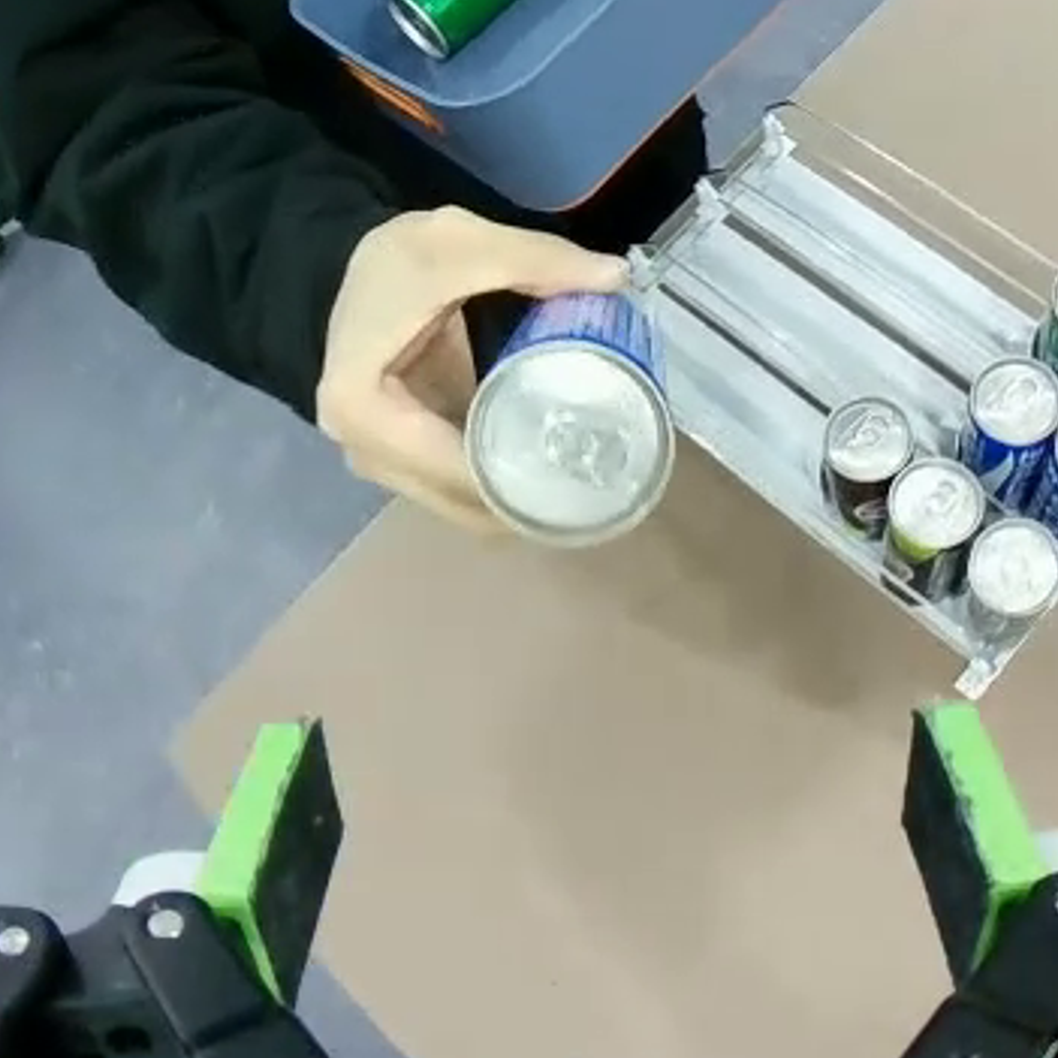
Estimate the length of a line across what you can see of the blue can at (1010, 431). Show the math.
Actual size ≈ 4.8 cm
Edges: (968, 416), (1051, 446)
Size in the image = √((1051 - 968)² + (446 - 416)²) = 88 px
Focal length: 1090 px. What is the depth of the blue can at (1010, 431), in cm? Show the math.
Distance = focal length · actual size / size in the image = 1090 · 4.8 / 88 = 59.5 cm
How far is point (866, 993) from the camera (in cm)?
57.7
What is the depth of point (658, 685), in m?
0.682
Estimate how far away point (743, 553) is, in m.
0.704
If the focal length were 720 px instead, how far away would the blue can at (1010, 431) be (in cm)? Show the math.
Distance = focal length · actual size / size in the image = 720 · 4.8 / 88 = 39.3 cm
